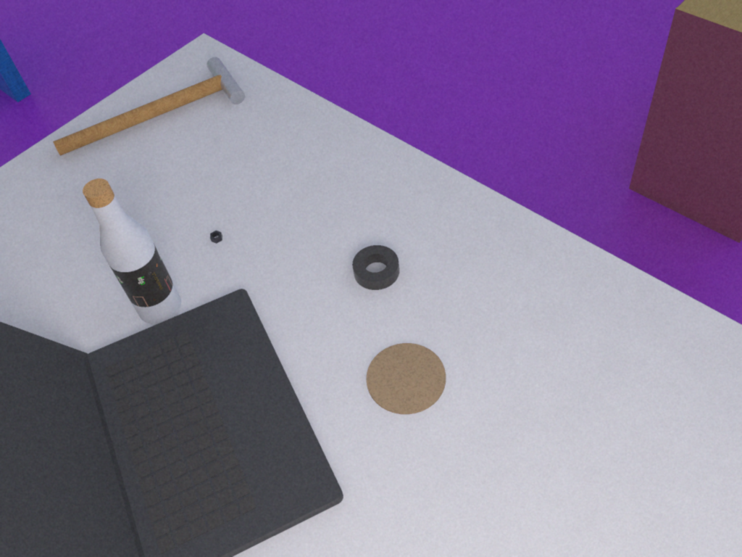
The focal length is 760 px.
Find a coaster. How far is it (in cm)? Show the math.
Position in the image: (406, 378)
Opposite edges: (366, 378), (445, 378)
Apparent size = 445 - 366 = 79 px
Real size ≈ 9.7 cm
Distance from the camera = focal length · real size / apparent size = 760 · 9.7 / 79 = 93.3 cm
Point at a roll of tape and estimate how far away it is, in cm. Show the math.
Position in the image: (377, 277)
Opposite edges: (353, 267), (398, 267)
Apparent size = 398 - 353 = 45 px
Real size ≈ 6.2 cm
Distance from the camera = focal length · real size / apparent size = 760 · 6.2 / 45 = 104.7 cm
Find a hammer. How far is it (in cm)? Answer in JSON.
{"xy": [156, 108], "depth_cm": 126.0}
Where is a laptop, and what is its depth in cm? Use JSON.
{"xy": [155, 442], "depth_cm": 89.7}
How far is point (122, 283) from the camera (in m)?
0.950
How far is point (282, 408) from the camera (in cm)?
90.9
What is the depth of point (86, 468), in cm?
83.2
